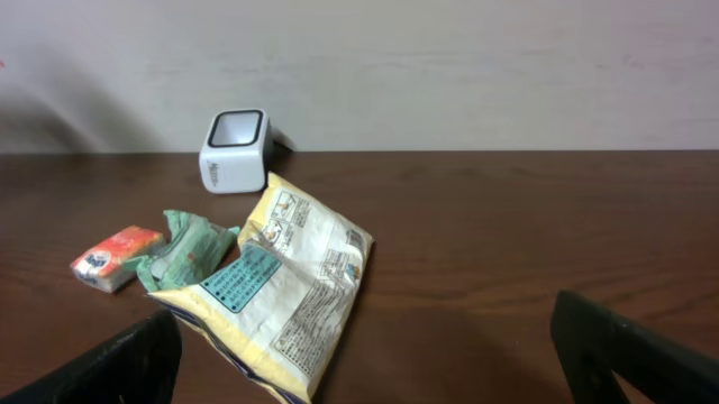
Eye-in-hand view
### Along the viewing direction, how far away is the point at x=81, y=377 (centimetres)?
The camera is 6.3cm from the point at x=81, y=377.

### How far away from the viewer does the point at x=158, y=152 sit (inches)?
Somewhere near 26.5in.

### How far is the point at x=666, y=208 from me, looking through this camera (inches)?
16.6in, roughly.

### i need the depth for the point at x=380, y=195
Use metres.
Its depth is about 0.483m.

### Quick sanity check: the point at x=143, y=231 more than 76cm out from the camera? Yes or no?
no

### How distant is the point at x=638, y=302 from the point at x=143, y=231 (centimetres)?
Around 47.8cm.

